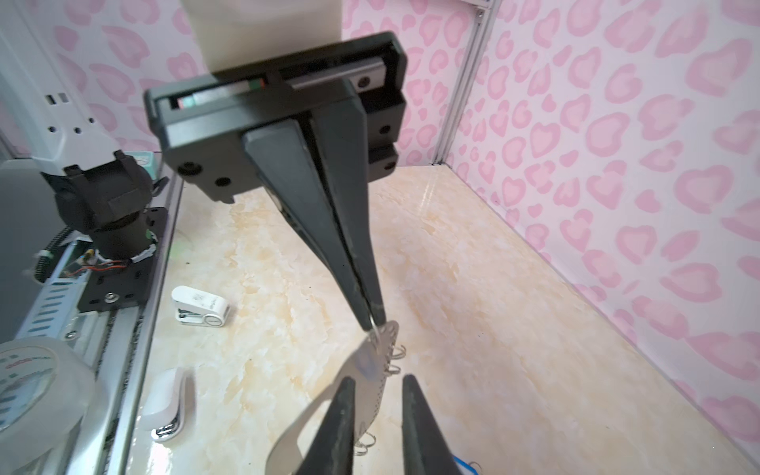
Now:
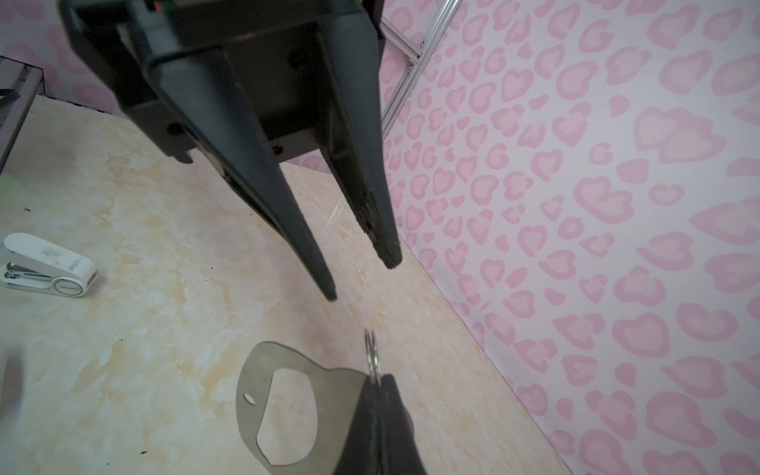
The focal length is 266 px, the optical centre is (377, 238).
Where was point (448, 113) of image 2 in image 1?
[538, 52]
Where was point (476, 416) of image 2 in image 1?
[629, 437]
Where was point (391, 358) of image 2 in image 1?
[496, 363]
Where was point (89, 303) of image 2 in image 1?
[228, 330]
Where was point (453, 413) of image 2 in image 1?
[591, 432]
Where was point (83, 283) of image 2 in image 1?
[221, 316]
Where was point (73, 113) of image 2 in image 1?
hidden
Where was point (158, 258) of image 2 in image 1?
[270, 285]
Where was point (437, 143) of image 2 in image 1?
[529, 94]
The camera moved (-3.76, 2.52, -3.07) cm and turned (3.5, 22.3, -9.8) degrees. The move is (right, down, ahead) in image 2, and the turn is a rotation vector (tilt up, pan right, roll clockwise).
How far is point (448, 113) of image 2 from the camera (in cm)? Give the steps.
Same point in image 1: (538, 52)
Lens distortion: small, but non-square pixels can throw off triangulation
Depth ≈ 74.5 cm
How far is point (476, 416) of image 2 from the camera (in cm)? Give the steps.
Same point in image 1: (629, 437)
Lens distortion: small, but non-square pixels can throw off triangulation
Depth ≈ 45.4 cm
